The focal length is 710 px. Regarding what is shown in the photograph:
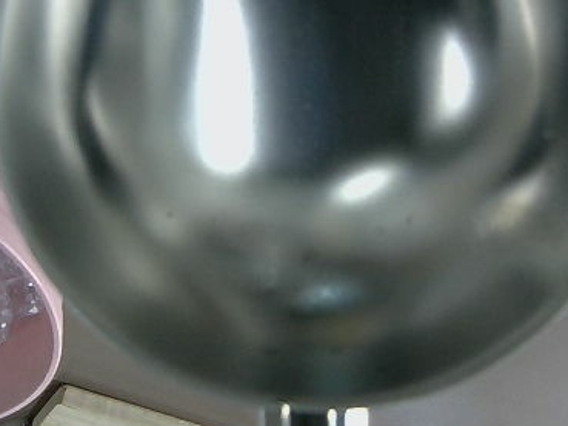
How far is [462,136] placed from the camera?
11.4 centimetres

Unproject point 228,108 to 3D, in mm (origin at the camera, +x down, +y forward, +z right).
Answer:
(-16, 105, -8)

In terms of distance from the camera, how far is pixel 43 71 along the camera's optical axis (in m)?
0.108

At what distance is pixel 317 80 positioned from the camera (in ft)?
0.355

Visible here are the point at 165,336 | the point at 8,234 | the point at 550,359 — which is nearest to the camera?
the point at 165,336

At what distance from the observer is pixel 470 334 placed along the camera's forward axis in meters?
0.105

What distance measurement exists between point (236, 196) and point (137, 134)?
1.8 cm

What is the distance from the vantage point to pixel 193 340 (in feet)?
0.336

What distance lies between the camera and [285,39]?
0.355ft

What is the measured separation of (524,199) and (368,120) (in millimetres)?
27

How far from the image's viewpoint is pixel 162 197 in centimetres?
10.7

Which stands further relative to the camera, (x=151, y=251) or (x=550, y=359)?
(x=550, y=359)

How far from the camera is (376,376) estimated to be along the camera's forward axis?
102 millimetres

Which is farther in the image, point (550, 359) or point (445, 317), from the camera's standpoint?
point (550, 359)

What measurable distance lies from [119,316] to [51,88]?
0.037m

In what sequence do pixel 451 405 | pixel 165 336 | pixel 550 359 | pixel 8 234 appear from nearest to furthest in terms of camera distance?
pixel 165 336 → pixel 8 234 → pixel 550 359 → pixel 451 405

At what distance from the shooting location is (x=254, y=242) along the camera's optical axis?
0.347 ft

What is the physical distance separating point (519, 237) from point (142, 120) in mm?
60

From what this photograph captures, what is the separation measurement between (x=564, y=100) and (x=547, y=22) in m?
0.014

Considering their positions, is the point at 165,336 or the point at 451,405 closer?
the point at 165,336

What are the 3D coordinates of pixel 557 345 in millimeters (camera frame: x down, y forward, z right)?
(87, 480, 179)

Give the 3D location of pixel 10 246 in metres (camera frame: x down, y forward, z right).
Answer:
(0.013, 0.264, -0.103)

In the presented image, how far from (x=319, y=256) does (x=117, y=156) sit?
34 millimetres
